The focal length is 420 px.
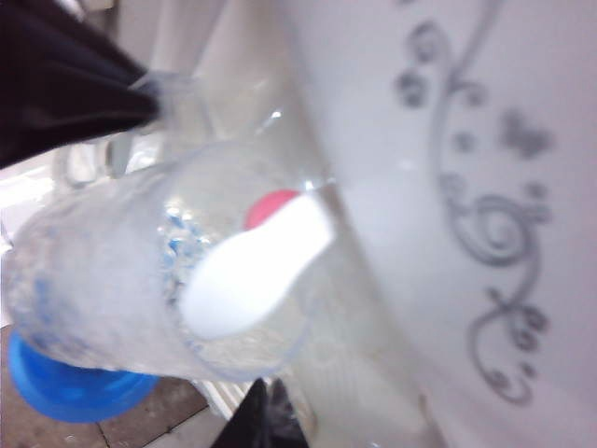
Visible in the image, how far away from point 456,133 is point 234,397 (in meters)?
0.299

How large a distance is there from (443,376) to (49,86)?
114mm

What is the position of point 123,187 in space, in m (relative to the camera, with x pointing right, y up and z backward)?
(-0.056, 0.011, -0.133)

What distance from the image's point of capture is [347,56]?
81mm

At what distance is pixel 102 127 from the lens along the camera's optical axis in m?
0.134

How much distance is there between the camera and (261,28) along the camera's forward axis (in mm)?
110

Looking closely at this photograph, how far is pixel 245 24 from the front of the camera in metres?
0.113

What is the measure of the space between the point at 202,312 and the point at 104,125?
74 mm

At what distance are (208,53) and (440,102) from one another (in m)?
0.096

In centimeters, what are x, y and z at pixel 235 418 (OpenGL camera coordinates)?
(-1.3, -3.8, -8.2)

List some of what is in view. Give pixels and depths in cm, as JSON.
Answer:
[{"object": "white switch", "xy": [256, 266], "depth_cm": 10.3}]

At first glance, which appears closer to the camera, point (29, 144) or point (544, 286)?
point (544, 286)

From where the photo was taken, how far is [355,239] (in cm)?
10.3

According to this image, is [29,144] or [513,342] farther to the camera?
[29,144]

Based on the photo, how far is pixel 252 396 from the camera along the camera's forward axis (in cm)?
8.8

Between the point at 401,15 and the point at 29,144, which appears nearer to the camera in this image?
the point at 401,15

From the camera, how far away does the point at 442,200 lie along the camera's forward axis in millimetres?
75

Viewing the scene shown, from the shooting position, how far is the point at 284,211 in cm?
10.9
